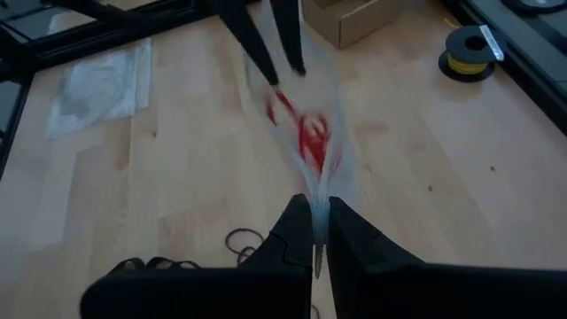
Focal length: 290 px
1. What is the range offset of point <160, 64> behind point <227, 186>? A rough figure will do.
about 136 mm
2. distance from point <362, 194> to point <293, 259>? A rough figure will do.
about 272 mm
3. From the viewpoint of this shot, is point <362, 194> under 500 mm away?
yes
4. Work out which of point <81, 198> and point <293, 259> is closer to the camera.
point <293, 259>
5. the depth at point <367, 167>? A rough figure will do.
about 334 mm
